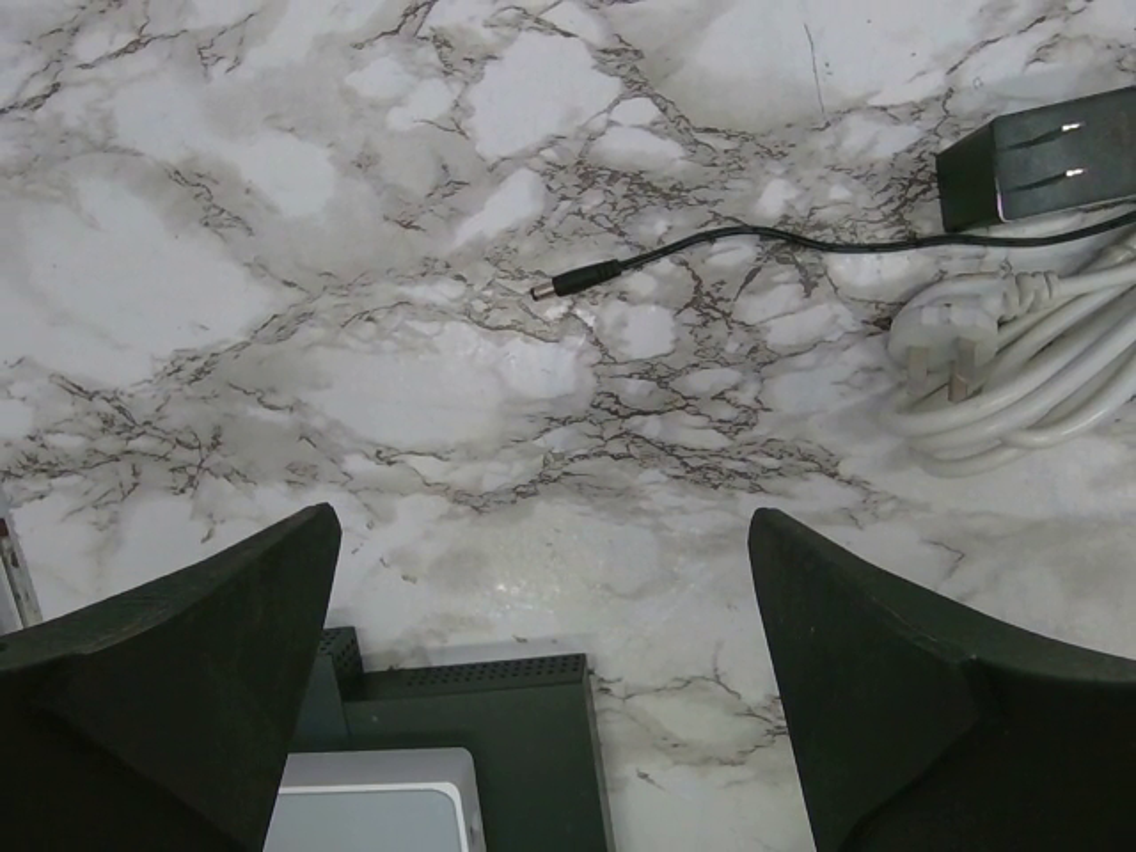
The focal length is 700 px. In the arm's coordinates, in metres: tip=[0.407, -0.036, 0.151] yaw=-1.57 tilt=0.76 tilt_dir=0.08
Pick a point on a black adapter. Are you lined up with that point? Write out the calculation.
Black adapter: pixel (1055, 158)
Where the gripper would land if lowered straight down: (583, 442)
Gap right in the picture ~ 0.147 m
Gap up in the picture ~ 0.094 m
Picture right, in the arm's axes = (cos(yaw), sin(yaw)) = (cos(-1.57), sin(-1.57)) = (0.001, -1.000)
Picture up, in the arm's axes = (-sin(yaw), cos(yaw)) = (1.000, 0.001)
Move = gap right * picture right + gap up * picture up = 0.147 * (0.001, -1.000) + 0.094 * (1.000, 0.001) = (0.094, -0.147) m
Target = tip + move = (0.407, -0.036) + (0.094, -0.147) = (0.501, -0.183) m
Distance to move = sqrt(0.094**2 + (-0.147)**2) = 0.174 m
Lined up (within 0.02 m)? 0.174 >= 0.02, so no
